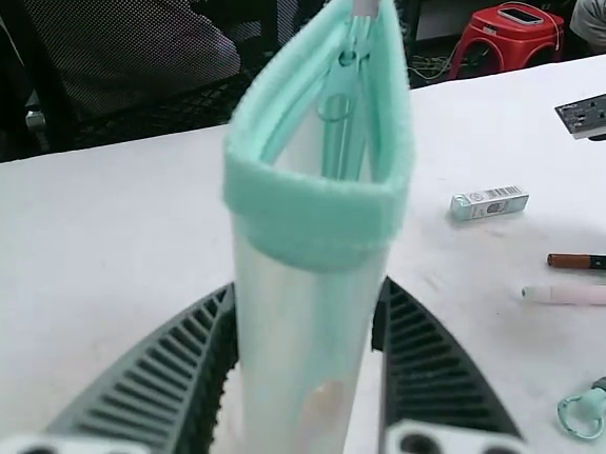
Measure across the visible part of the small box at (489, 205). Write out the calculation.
True size: about 2.1 cm
Edges: (487, 189), (491, 215)
Apparent size = sqrt((491 - 487)^2 + (215 - 189)^2) = 26 px
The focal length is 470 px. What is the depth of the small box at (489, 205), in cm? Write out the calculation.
Depth = focal length * true size / apparent size = 470 * 2.1 / 26 = 38.0 cm
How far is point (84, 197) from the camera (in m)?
0.421
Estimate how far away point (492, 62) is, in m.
1.453
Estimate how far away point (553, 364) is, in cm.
27.3
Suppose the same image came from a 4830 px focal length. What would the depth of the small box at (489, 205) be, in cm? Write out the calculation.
Depth = focal length * true size / apparent size = 4830 * 2.1 / 26 = 390.1 cm
